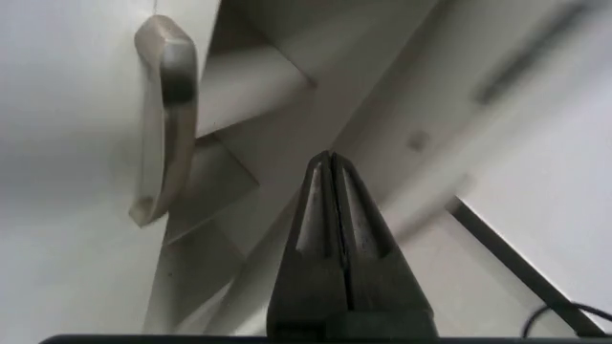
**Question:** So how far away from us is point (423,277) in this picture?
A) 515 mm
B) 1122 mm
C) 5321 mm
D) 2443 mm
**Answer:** B) 1122 mm

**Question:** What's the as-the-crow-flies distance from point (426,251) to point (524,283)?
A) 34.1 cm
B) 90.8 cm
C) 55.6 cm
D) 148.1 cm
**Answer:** A) 34.1 cm

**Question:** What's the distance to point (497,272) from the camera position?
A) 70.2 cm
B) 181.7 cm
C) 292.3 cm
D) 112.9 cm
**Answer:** D) 112.9 cm

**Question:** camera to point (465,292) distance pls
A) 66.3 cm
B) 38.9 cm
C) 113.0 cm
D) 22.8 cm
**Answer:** C) 113.0 cm

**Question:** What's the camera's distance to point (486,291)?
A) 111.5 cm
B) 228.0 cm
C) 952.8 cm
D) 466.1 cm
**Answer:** A) 111.5 cm

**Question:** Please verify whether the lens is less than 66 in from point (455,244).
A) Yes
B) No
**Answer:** A) Yes

